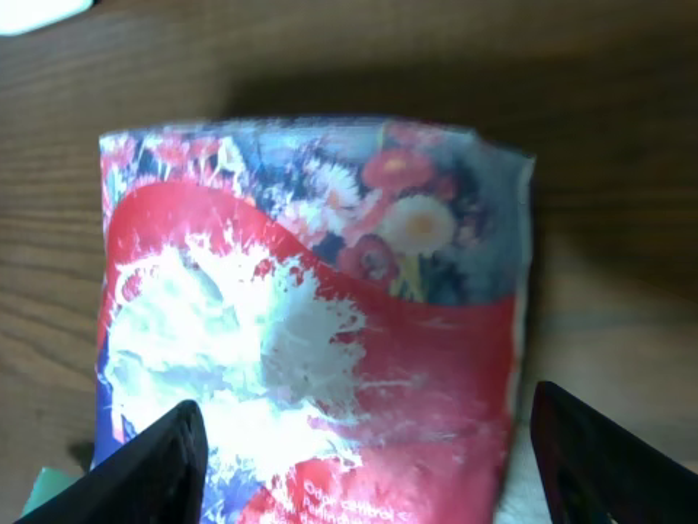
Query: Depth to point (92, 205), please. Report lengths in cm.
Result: 23.4
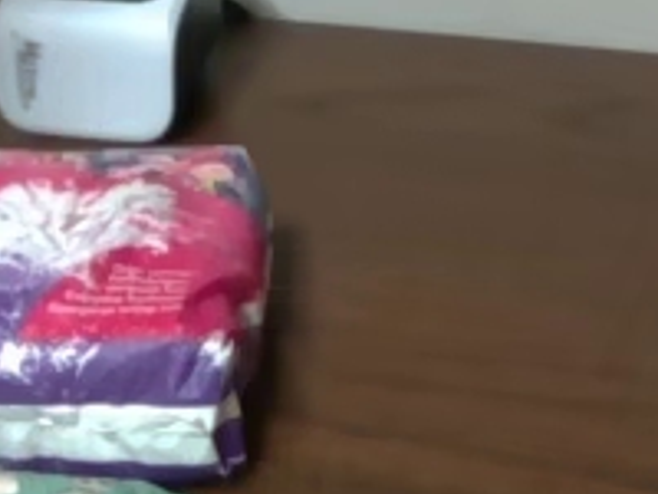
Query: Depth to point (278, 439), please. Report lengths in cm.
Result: 34.8
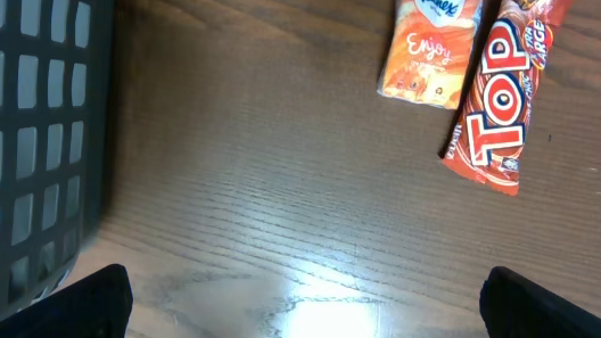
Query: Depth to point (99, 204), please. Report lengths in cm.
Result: 29.5
